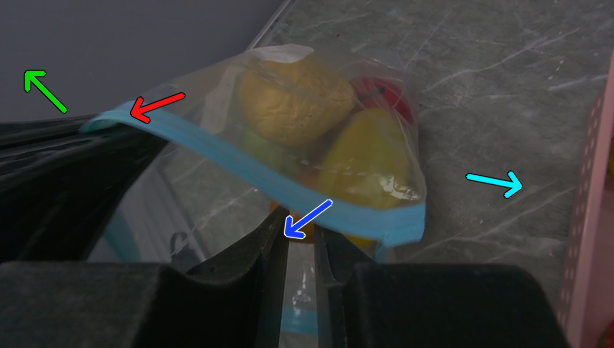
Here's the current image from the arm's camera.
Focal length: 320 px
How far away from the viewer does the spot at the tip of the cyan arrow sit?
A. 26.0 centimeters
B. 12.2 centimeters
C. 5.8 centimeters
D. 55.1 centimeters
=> A
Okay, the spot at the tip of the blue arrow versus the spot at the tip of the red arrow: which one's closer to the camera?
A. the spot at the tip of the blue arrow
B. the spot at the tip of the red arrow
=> B
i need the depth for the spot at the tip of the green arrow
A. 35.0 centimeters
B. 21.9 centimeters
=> A
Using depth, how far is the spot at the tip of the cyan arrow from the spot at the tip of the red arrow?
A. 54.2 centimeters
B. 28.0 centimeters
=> B
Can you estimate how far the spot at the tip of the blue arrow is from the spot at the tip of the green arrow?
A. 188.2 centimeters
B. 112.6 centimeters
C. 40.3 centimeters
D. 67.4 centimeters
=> C
